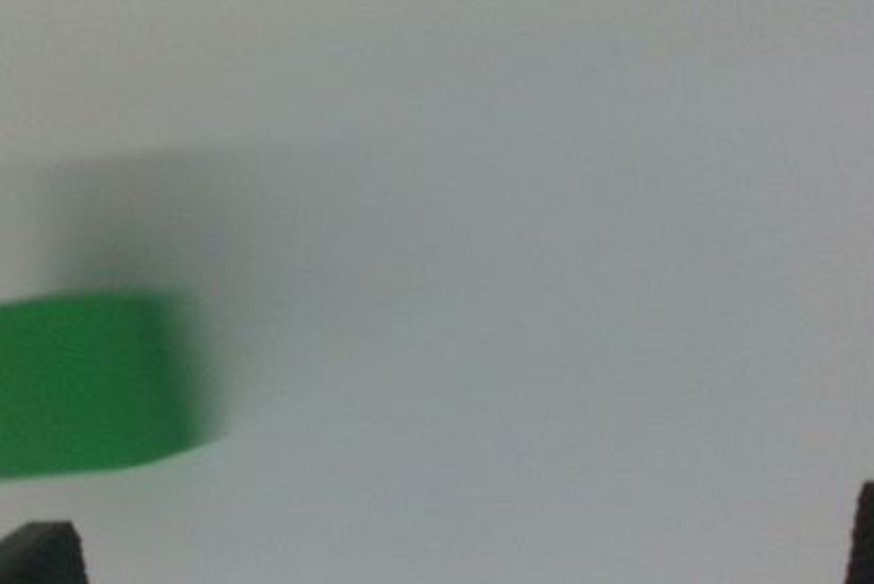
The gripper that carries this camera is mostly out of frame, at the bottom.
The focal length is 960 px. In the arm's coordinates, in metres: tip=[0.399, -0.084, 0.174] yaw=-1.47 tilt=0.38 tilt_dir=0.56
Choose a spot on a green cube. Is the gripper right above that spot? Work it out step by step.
Green cube: at (75, 362)
Where the gripper would land: (547, 412)
Offset right in the image ≈ -0.118 m
Offset up in the image ≈ 0.022 m
Image right, in the arm's axes = (cos(yaw), sin(yaw)) = (cos(-1.47), sin(-1.47)) = (0.101, -0.995)
Image up, in the arm's axes = (-sin(yaw), cos(yaw)) = (0.995, 0.101)
Move = offset right · image right + offset up · image up = -0.118 · (0.101, -0.995) + 0.022 · (0.995, 0.101) = (0.010, 0.120) m
Goal = tip + move = (0.399, -0.084) + (0.010, 0.120) = (0.409, 0.036) m
Length of the move = √(0.010² + 0.120²) = 0.120 m
Lined up (within 0.02 m)? 0.120 ≥ 0.02, so no
